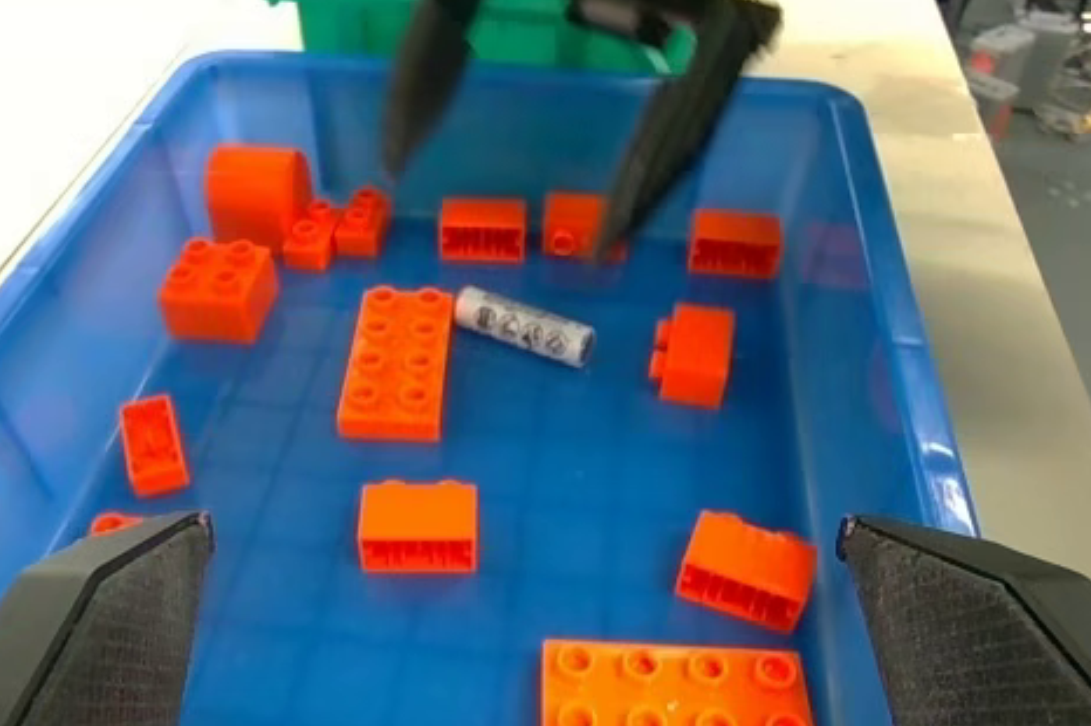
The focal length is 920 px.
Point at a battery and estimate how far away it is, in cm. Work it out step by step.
Pixel: (525, 329)
Endpoints: (456, 305), (591, 350)
Span in pixels = √((591 - 456)² + (350 - 305)²) = 142 px
True span ≈ 4.7 cm
Depth = focal length × true span / span in pixels = 920 × 4.7 / 142 = 30.5 cm
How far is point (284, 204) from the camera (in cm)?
33.0
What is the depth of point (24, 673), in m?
0.065
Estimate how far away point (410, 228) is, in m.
0.350
